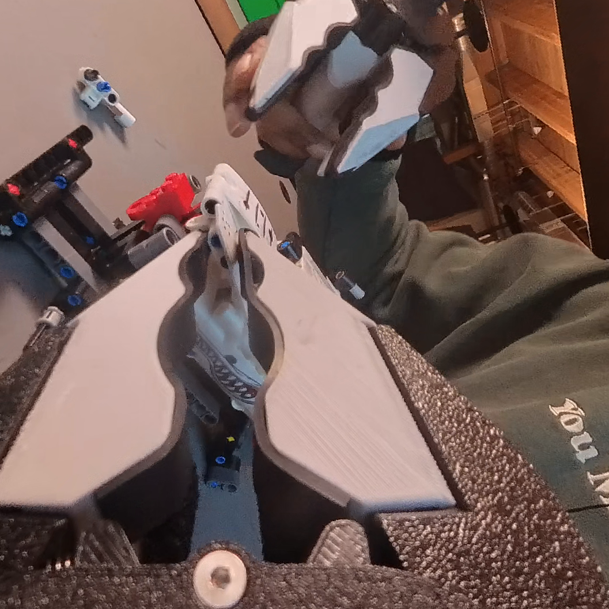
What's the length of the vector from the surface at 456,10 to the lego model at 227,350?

~590.6 cm.

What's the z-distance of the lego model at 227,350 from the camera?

~15.6 cm.

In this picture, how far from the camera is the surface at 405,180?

~147.0 cm.

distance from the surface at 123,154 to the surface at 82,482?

~23.0 cm.

